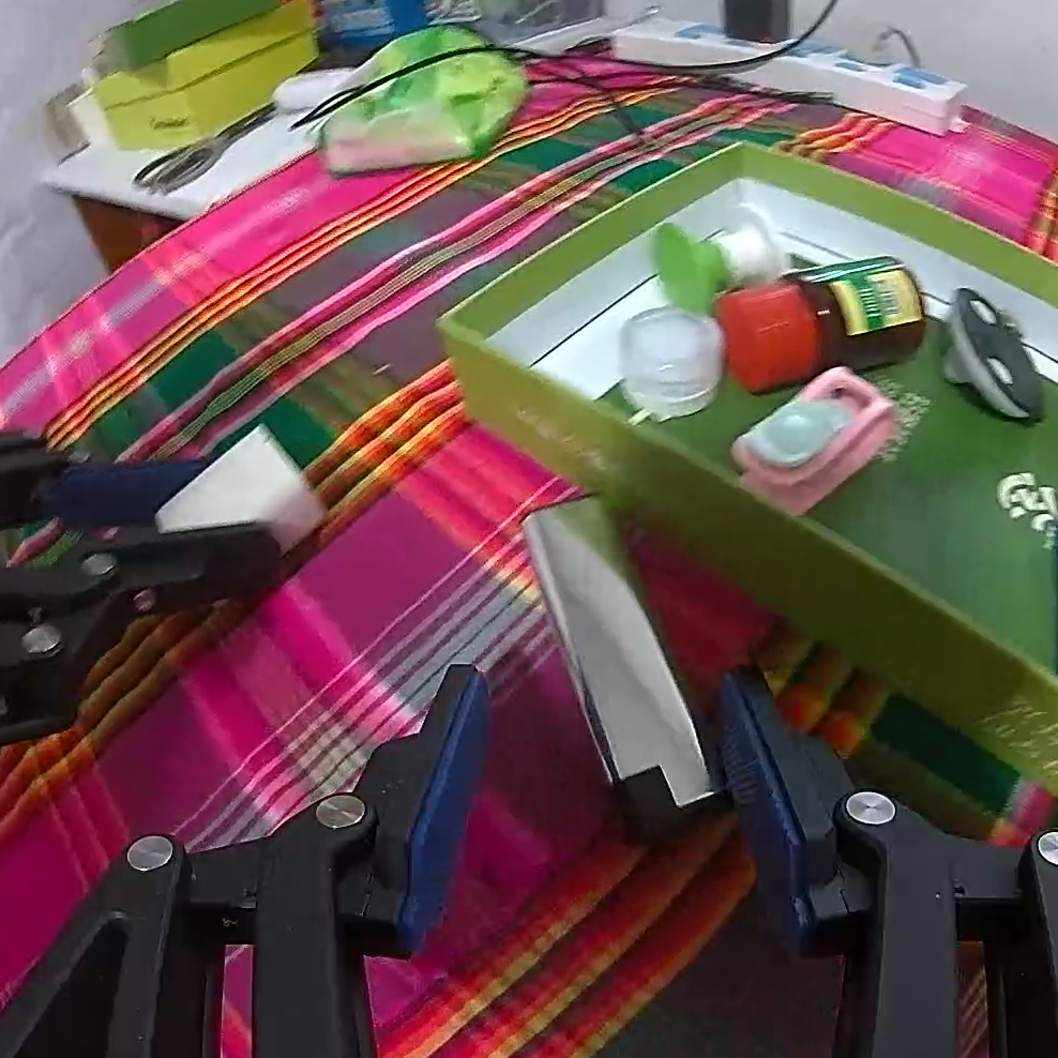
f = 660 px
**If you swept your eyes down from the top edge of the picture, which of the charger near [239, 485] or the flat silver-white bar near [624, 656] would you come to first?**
the charger

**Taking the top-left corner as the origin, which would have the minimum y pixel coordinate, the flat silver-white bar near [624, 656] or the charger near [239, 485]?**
the charger

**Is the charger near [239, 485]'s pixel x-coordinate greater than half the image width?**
no

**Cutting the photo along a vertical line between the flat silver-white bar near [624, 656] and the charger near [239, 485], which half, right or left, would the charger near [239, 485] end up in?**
left

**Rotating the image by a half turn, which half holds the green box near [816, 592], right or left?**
left

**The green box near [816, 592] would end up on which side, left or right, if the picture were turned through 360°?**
right

